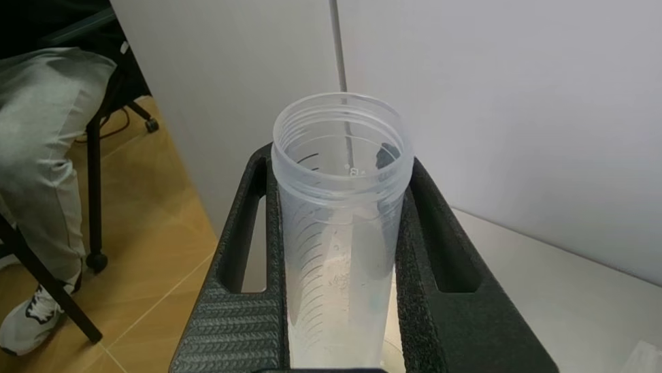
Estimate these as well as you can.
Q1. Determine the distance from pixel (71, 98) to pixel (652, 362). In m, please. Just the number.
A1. 1.160

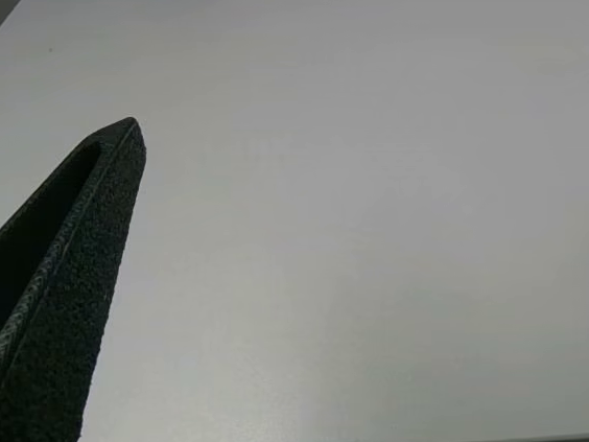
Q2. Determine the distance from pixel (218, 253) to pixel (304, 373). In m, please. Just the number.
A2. 0.072

